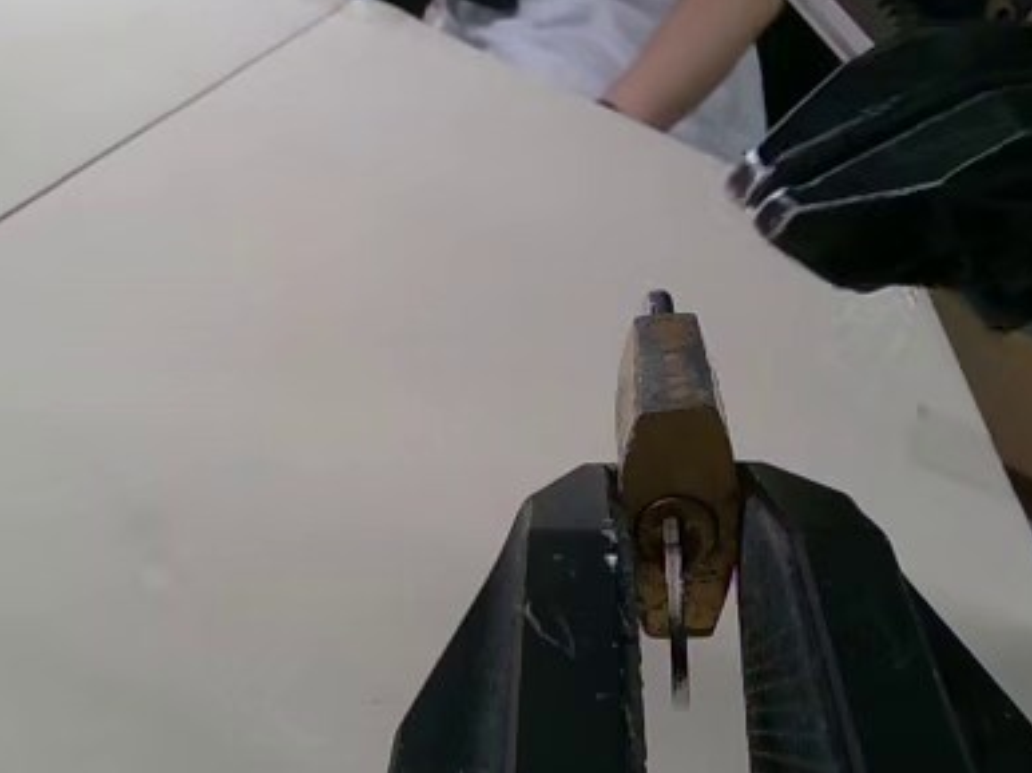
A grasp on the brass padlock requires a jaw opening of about 0.4 inches.
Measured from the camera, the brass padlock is 3.7 inches away.
